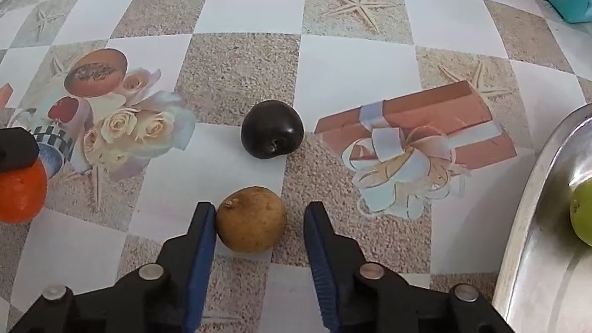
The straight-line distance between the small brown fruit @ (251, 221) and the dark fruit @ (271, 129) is 39 millimetres.
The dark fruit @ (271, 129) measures 26 millimetres across.
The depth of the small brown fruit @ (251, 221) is 111 millimetres.
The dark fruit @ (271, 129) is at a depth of 131 millimetres.
